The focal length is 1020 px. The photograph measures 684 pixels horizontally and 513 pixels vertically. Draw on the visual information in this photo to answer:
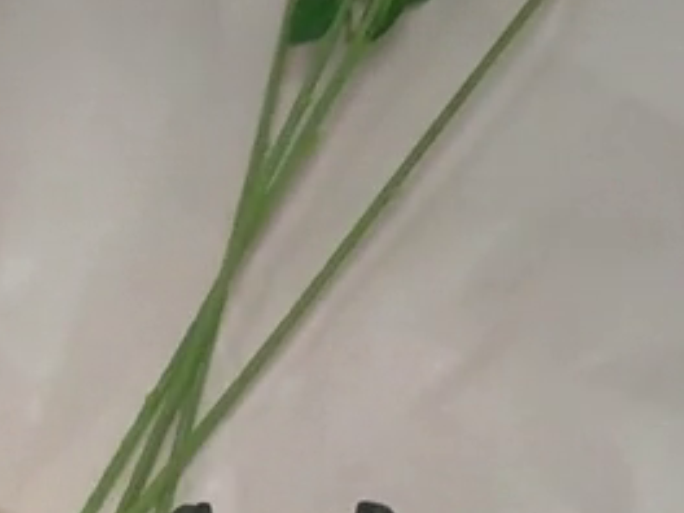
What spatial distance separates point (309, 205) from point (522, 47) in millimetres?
115

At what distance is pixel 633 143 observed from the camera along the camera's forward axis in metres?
0.429

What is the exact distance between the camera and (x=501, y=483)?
0.373 m

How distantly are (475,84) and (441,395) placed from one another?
13.5cm

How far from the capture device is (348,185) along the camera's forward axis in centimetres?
42.8

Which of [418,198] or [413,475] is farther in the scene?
[418,198]

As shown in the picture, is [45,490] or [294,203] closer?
[45,490]

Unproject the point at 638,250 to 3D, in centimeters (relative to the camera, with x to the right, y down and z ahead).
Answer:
(11.6, -0.2, 40.9)

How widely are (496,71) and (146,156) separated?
0.500 ft

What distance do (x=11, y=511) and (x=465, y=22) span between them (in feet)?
0.912

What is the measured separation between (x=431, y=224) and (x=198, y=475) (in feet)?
0.451

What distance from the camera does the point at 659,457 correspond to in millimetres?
374

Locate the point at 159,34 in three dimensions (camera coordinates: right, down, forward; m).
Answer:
(-0.082, -0.097, 0.466)

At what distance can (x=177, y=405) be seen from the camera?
0.391 m

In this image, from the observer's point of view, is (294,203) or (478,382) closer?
(478,382)

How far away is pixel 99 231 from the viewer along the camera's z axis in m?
0.426

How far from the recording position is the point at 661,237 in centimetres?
41.0

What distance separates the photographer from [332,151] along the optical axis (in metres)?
0.435

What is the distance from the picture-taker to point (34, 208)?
43.3 centimetres

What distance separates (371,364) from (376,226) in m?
0.059

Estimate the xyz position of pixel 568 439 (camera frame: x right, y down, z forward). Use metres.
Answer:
(0.084, 0.068, 0.379)
